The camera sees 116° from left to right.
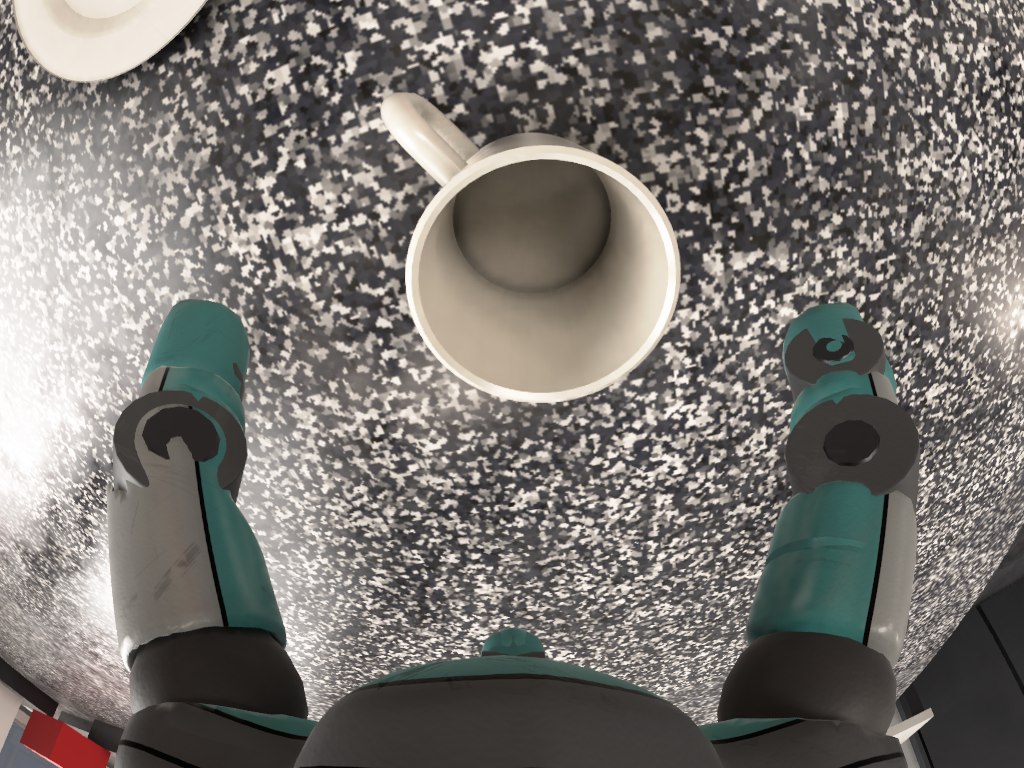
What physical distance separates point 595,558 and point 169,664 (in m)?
0.35

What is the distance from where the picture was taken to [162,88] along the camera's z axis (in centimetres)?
18.5

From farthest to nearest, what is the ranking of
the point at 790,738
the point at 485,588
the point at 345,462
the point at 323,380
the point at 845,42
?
the point at 485,588, the point at 345,462, the point at 323,380, the point at 845,42, the point at 790,738

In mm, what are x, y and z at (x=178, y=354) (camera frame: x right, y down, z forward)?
(-63, -6, 81)

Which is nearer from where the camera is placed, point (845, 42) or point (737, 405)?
point (845, 42)

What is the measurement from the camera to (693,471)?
31.9 cm

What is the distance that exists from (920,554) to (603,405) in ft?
1.44

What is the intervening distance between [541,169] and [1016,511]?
0.68 meters

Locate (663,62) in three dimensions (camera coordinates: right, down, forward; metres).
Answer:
(0.069, -0.146, 0.191)

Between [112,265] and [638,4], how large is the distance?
1.045 feet

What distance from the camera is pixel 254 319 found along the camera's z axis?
25.7 centimetres

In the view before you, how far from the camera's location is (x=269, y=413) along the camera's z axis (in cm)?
29.1

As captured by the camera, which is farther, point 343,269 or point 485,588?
point 485,588

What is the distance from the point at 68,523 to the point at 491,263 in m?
0.51

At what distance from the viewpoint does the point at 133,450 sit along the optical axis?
0.197 ft

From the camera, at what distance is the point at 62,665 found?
639 mm

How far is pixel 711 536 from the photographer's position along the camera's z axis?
35.6 cm

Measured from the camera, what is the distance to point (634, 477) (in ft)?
1.05

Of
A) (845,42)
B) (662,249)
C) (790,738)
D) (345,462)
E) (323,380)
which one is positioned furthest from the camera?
(345,462)

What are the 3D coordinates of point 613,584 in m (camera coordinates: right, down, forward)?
(0.082, 0.163, 0.384)

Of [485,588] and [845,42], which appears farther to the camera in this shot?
[485,588]

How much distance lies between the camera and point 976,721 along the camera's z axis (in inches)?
62.87

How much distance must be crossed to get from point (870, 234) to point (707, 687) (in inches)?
21.51
